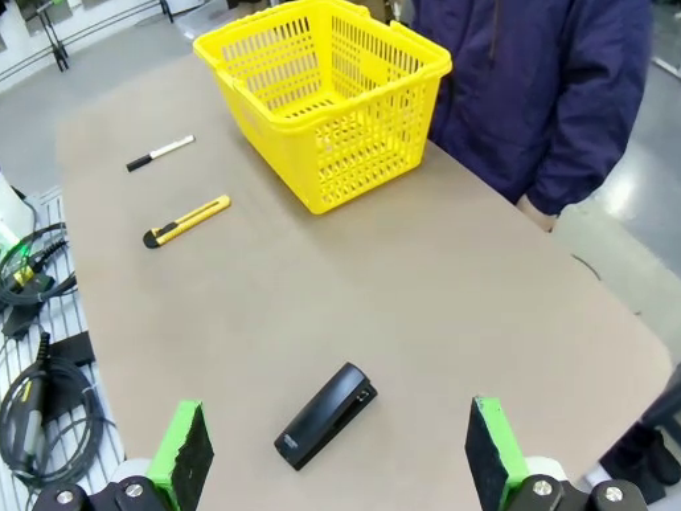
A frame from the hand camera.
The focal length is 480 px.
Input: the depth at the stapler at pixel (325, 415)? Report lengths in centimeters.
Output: ~44.3 cm
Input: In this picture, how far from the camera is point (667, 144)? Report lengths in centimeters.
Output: ~205.8 cm
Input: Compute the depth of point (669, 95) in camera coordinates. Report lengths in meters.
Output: ~2.339 m
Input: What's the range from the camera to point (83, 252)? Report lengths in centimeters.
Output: ~69.0 cm
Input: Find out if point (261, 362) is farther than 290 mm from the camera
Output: yes
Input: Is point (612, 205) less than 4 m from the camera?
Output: yes
